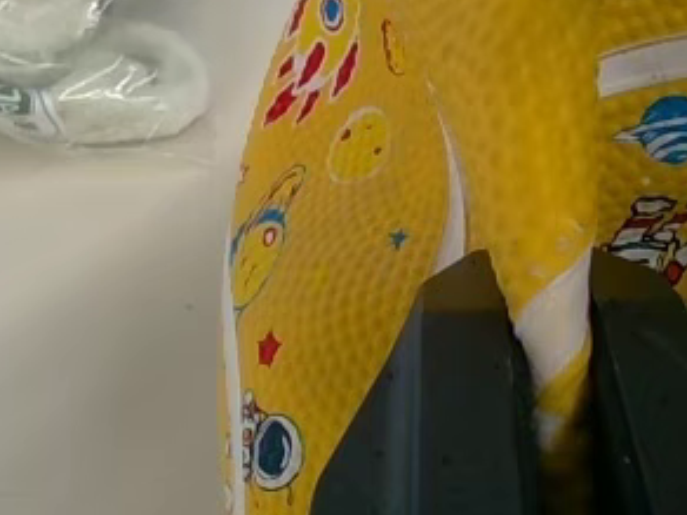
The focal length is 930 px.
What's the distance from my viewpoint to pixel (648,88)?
About 10.8 cm.
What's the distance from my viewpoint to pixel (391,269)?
About 11.3 cm.
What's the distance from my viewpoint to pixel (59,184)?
About 29.2 cm.
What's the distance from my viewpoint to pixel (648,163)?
About 11.7 cm.
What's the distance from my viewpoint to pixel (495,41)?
About 8.3 cm.
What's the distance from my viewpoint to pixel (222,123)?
About 29.9 cm.
